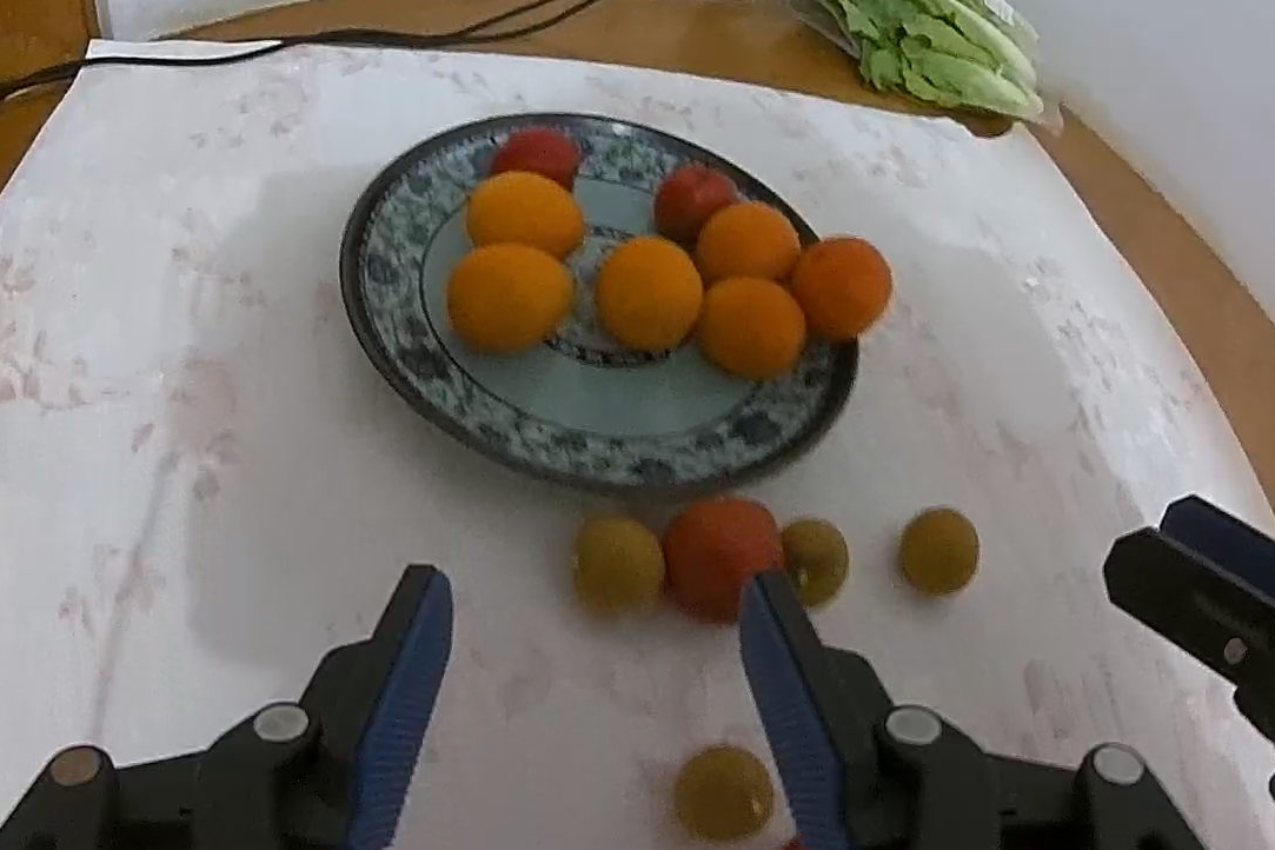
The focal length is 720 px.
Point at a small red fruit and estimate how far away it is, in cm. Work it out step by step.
Pixel: (538, 150)
Endpoints: (499, 147), (579, 162)
Size in the image = sqrt((579 - 499)**2 + (162 - 147)**2) = 81 px
True size ~ 2.9 cm
Distance from the camera = focal length * true size / size in the image = 720 * 2.9 / 81 = 25.8 cm
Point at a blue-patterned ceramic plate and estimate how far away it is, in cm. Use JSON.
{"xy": [597, 416], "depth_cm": 21.3}
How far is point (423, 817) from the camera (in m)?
0.141
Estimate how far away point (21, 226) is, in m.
0.213
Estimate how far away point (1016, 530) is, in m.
0.226
